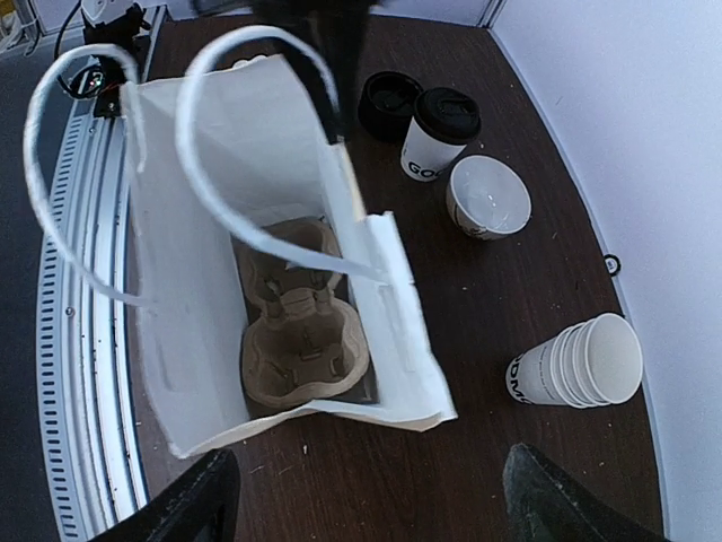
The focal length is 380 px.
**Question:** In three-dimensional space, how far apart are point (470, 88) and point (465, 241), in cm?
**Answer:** 32.4 centimetres.

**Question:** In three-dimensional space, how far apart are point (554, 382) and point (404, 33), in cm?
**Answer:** 66.7 centimetres.

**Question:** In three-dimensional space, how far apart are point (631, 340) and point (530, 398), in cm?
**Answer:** 13.5 centimetres.

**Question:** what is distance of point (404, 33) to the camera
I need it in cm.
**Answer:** 65.6 centimetres.

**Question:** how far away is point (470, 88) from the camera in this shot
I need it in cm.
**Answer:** 63.2 centimetres.

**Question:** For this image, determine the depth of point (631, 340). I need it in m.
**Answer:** 0.318 metres.

